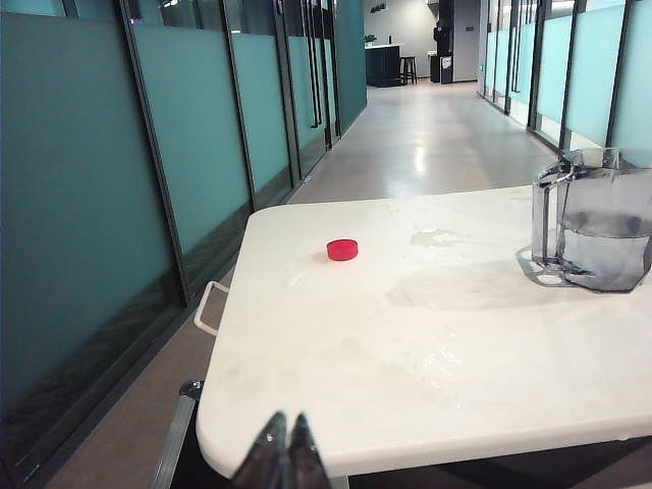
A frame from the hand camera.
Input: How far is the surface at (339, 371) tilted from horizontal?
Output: Roughly 0°.
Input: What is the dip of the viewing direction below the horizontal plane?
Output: Roughly 23°.
